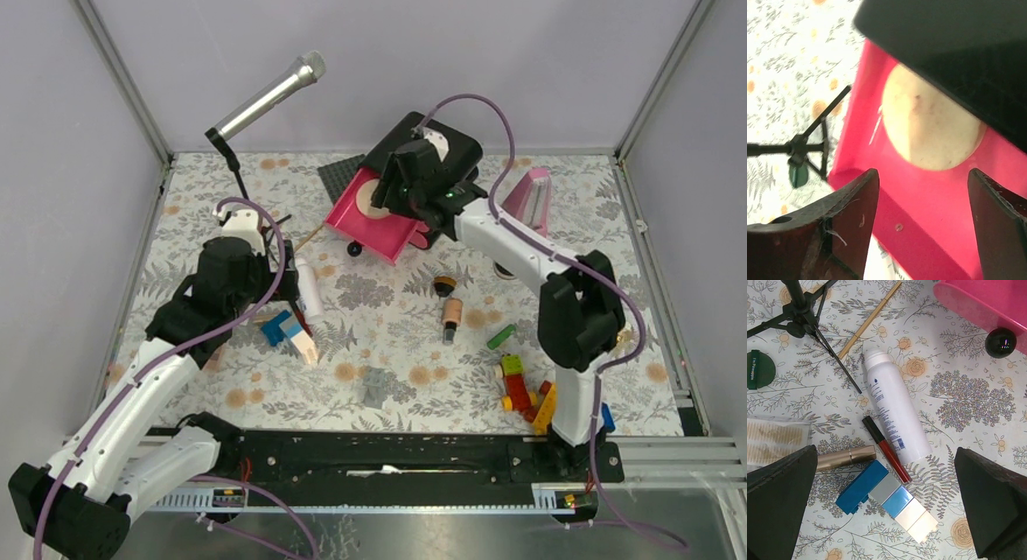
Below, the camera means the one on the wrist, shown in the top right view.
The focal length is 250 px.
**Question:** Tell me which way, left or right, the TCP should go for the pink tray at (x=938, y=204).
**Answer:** right

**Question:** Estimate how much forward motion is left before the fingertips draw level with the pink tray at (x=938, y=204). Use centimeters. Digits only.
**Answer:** 1.5

